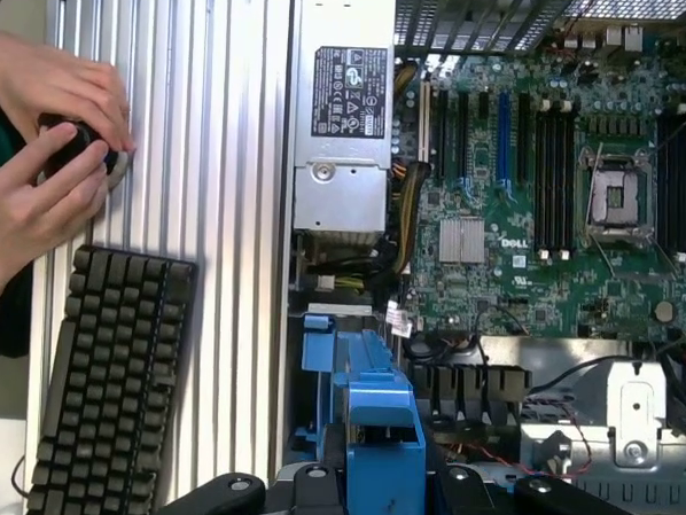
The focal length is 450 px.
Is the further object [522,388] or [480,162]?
[480,162]

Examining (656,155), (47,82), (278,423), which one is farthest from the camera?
(656,155)

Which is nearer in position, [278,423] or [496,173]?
[278,423]

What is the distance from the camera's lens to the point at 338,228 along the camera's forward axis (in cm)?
30.5

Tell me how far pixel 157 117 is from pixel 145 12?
11.7 cm

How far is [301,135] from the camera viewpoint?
0.307m

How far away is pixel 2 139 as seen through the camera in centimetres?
47.7

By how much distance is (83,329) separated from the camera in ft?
1.424

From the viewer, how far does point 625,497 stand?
357 millimetres

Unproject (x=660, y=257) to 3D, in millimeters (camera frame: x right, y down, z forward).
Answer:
(313, 0, 442)

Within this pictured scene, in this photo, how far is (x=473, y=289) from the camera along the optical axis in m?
0.445

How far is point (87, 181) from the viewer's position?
42.6 cm

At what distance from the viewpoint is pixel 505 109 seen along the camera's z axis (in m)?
0.450

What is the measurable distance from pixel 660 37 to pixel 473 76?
0.619 ft

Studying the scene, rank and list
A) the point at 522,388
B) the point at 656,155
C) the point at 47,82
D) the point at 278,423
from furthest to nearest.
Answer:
the point at 656,155, the point at 47,82, the point at 522,388, the point at 278,423

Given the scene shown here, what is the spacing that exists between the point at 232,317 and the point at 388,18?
31.2 cm

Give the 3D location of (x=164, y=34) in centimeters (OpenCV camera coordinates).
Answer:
(-19.1, -23.8, 48.1)

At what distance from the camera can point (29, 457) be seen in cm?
46.0

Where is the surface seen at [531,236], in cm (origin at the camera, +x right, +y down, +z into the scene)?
(18.7, -2.0, 44.6)

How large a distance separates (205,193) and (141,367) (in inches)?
7.31

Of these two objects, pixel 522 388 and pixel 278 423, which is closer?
pixel 278 423

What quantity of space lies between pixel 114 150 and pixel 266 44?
19.3 cm

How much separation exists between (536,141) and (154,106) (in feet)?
1.303
